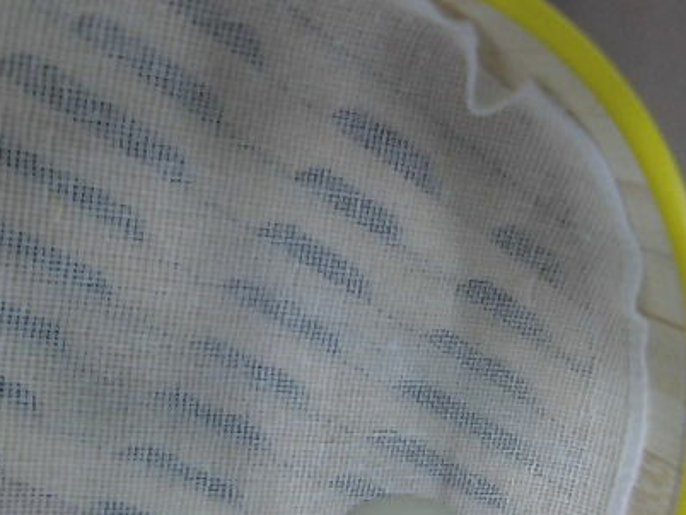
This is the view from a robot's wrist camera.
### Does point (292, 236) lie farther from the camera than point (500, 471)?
no

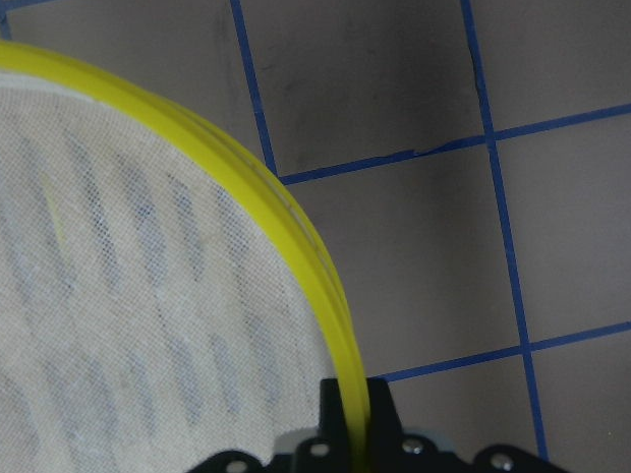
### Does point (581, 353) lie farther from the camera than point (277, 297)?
yes

